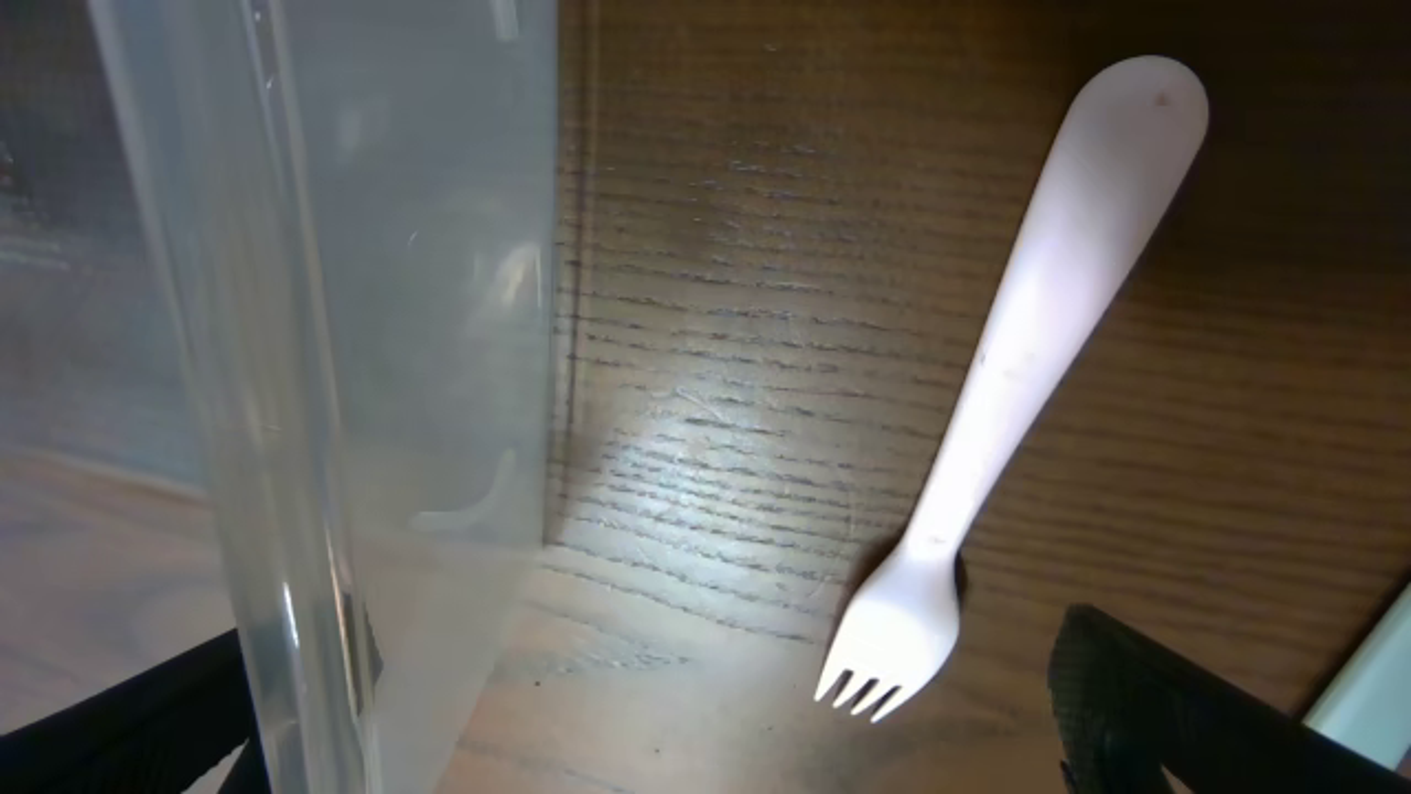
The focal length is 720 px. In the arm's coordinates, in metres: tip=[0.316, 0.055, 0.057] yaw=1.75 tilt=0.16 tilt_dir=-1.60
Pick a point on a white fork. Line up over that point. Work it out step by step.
White fork: pixel (1004, 398)
Going straight down, the gripper lands at: (748, 430)
Offset right in the picture ≈ 0.051 m
Offset up in the picture ≈ 0.013 m
Picture right, in the arm's axes = (cos(yaw), sin(yaw)) = (cos(1.75), sin(1.75)) = (-0.178, 0.984)
Picture up, in the arm's axes = (-sin(yaw), cos(yaw)) = (-0.984, -0.178)
Move = offset right × picture right + offset up × picture up = 0.051 × (-0.178, 0.984) + 0.013 × (-0.984, -0.178) = (-0.022, 0.048) m
Target = tip + move = (0.316, 0.055) + (-0.022, 0.048) = (0.294, 0.103) m
Length of the move = √((-0.022)² + 0.048²) = 0.053 m
Lined up to begin with (within 0.02 m)? 0.053 ≥ 0.02, so no
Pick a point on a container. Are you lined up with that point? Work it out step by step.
Container: pixel (331, 331)
Going straight down, the gripper lands at: (748, 430)
Offset right in the picture ≈ -0.094 m
Offset up in the picture ≈ 0.019 m
Picture right, in the arm's axes = (cos(yaw), sin(yaw)) = (cos(1.75), sin(1.75)) = (-0.178, 0.984)
Picture up, in the arm's axes = (-sin(yaw), cos(yaw)) = (-0.984, -0.178)
Move = offset right × picture right + offset up × picture up = -0.094 × (-0.178, 0.984) + 0.019 × (-0.984, -0.178) = (-0.002, -0.096) m
Target = tip + move = (0.316, 0.055) + (-0.002, -0.096) = (0.314, -0.041) m
Length of the move = √((-0.002)² + (-0.096)²) = 0.096 m
Lined up (within 0.02 m)? 0.096 ≥ 0.02, so no
